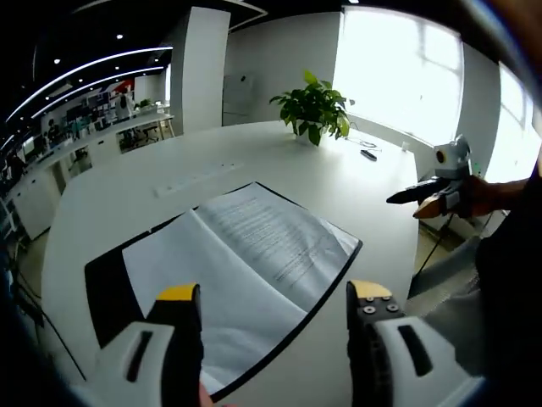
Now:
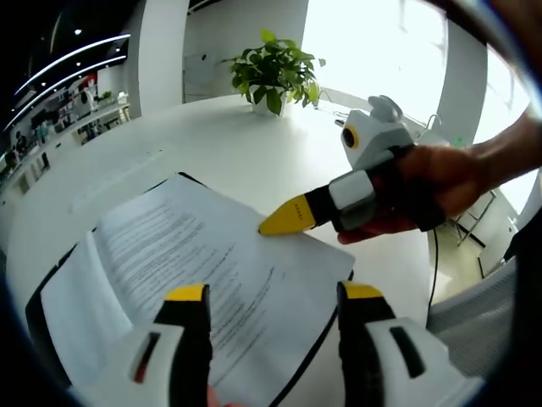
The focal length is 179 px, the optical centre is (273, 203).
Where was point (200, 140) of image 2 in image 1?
[262, 161]
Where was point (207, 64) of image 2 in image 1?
[245, 85]
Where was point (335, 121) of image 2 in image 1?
[361, 151]
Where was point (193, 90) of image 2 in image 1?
[231, 109]
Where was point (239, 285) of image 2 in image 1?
[305, 239]
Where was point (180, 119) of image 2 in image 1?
[238, 141]
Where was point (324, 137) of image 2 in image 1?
[351, 166]
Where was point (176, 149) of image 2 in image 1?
[246, 165]
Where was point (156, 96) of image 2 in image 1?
[197, 111]
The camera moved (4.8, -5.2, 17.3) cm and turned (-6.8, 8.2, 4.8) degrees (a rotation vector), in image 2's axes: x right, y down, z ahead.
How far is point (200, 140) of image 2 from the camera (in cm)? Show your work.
Match in image 1: (262, 161)
Lens distortion: too large to triangulate
Estimated depth: about 41.5 cm
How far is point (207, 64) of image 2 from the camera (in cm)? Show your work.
Match in image 1: (245, 85)
Lens distortion: too large to triangulate
Estimated depth: about 215.0 cm
